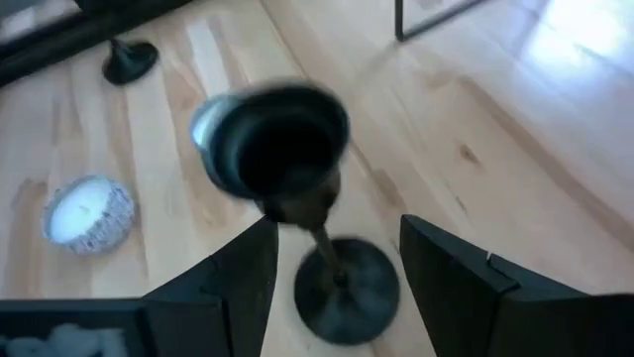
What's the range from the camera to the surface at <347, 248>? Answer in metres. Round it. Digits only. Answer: 0.23
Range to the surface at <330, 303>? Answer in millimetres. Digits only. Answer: 211
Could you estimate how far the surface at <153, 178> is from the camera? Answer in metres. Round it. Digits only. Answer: 0.30
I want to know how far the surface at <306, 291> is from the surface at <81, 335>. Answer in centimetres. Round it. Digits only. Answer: 19
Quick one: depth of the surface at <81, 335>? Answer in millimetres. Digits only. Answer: 33
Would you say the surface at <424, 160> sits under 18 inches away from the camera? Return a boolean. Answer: true
